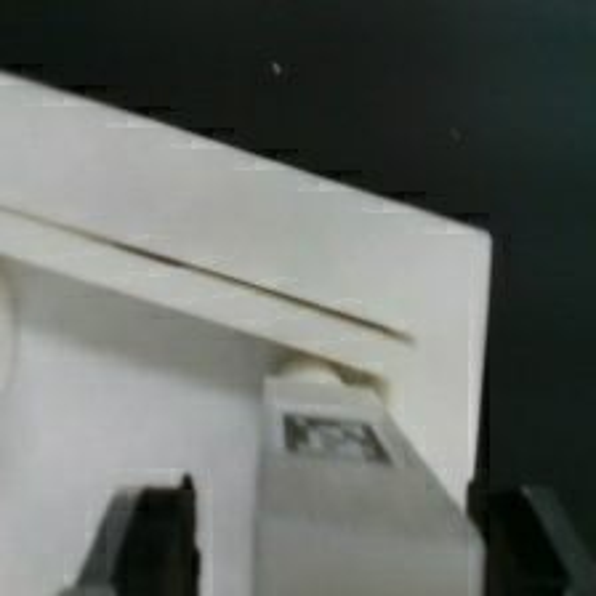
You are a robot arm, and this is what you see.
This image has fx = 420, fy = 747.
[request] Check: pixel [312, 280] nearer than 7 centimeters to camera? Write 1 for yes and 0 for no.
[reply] 0
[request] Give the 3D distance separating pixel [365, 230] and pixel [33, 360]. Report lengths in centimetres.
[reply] 11.1
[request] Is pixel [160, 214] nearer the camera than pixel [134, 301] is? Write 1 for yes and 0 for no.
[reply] 1
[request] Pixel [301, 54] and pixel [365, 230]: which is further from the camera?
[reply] pixel [301, 54]
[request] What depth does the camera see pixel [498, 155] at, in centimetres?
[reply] 15.2
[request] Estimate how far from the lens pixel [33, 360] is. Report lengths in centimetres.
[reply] 13.9
